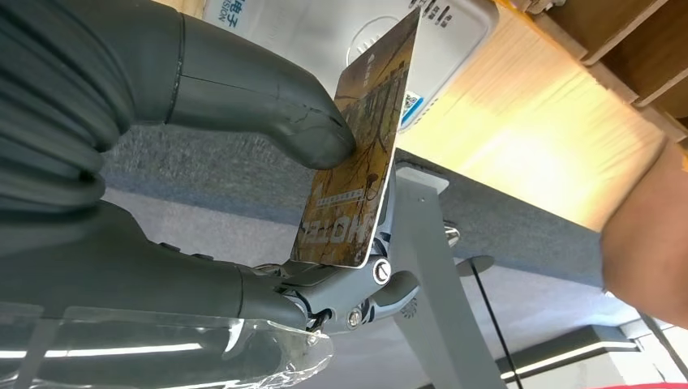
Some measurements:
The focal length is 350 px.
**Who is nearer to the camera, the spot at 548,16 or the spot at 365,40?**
The spot at 548,16 is the nearer one.

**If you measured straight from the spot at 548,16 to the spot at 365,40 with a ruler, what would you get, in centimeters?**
My estimate is 7.3 cm.

